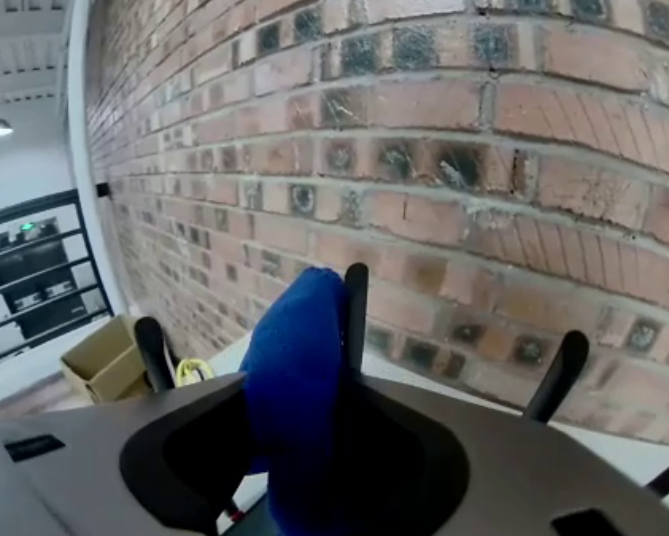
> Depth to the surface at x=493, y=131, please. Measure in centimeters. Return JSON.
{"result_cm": 19.4}
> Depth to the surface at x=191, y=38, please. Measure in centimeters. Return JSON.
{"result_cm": 32.6}
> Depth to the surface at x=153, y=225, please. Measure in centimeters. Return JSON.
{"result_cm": 70.1}
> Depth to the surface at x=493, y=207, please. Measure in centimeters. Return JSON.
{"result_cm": 22.1}
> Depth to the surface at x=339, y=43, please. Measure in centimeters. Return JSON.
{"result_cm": 22.5}
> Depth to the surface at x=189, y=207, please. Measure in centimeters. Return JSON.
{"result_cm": 51.6}
